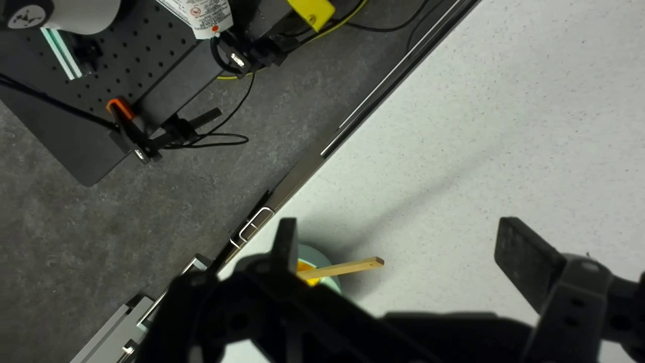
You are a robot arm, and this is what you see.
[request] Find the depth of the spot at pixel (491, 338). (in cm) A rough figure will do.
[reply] It's roughly 9 centimetres from the lens.
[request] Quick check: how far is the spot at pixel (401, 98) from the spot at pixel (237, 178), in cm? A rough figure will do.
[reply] Close to 118 centimetres.
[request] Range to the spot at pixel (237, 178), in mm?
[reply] 1562 millimetres or so.
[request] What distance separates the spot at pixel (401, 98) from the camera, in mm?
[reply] It's 489 millimetres away.
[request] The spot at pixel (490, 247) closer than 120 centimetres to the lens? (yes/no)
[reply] Yes.
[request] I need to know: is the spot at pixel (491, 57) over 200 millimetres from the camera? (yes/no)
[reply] Yes.
